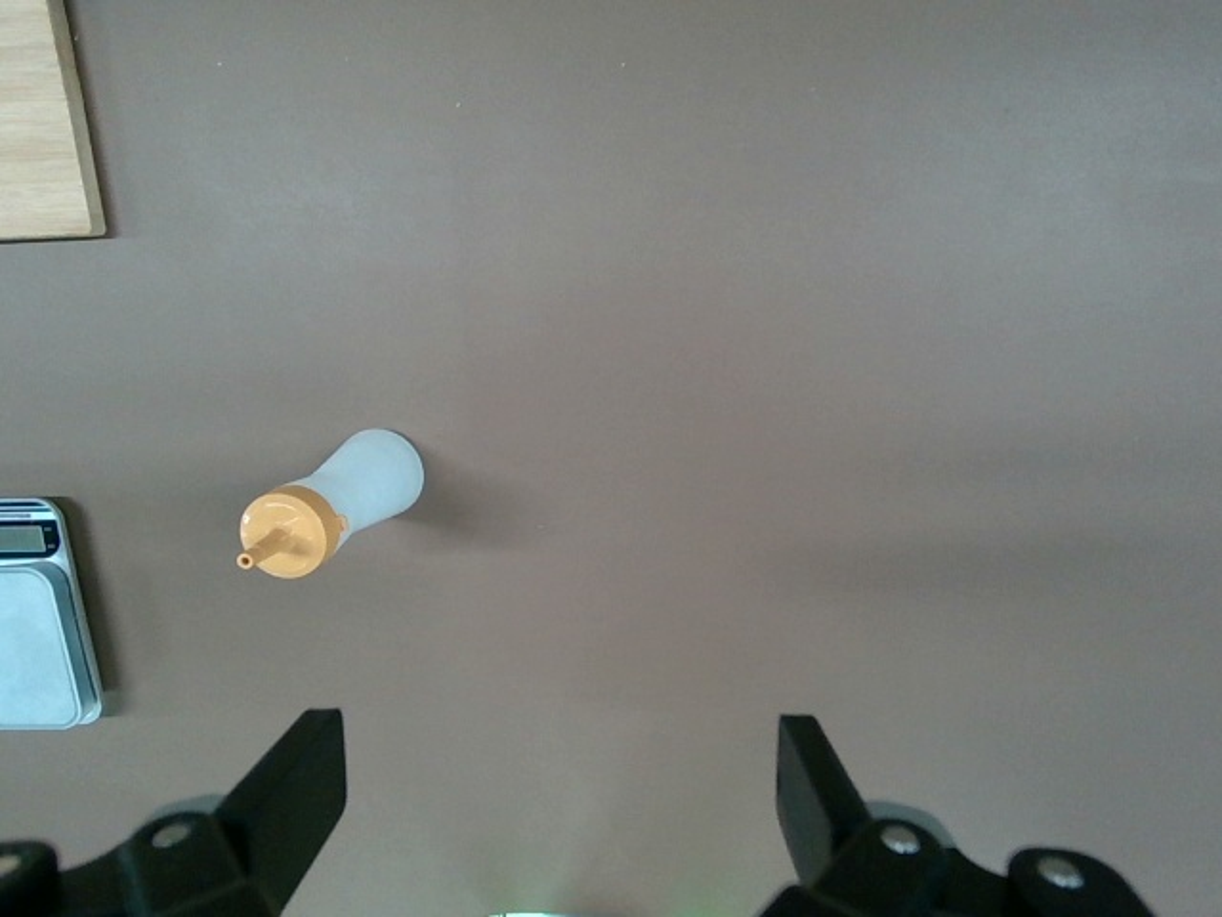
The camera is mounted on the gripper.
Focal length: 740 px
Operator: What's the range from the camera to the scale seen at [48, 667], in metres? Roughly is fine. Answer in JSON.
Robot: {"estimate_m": 0.61}
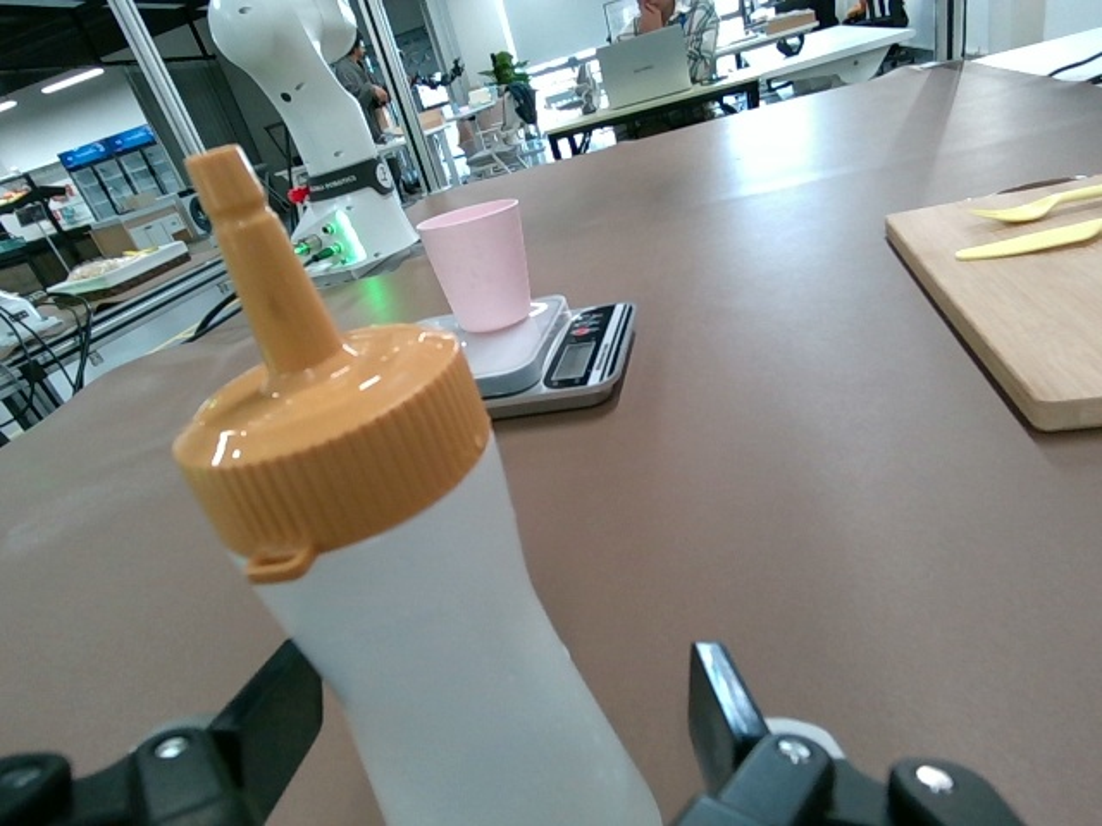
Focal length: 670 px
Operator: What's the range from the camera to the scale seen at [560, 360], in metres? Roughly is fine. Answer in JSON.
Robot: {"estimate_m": 0.46}
